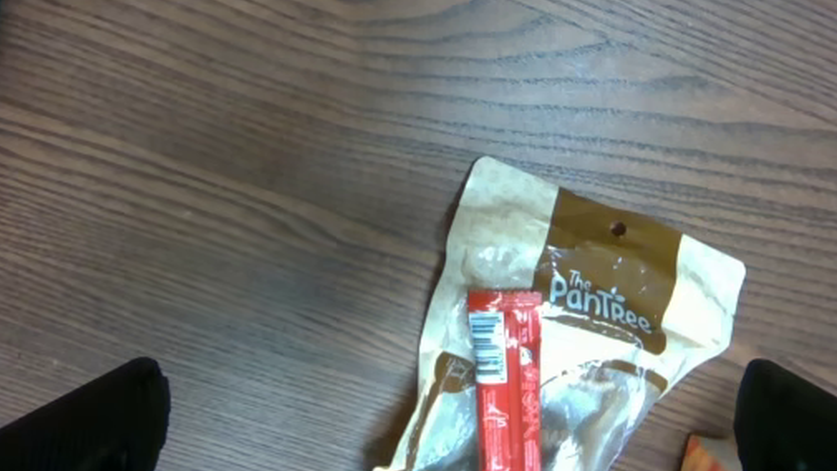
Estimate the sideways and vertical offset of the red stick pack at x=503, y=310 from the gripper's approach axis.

Shift 2.7 cm right and 8.0 cm down.

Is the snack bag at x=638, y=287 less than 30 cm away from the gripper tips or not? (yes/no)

Yes.

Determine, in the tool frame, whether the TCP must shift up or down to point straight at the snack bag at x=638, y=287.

It's down in the gripper's frame.

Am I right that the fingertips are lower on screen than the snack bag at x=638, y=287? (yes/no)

Yes.

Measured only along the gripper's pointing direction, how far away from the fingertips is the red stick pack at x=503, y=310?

12.6 cm forward.

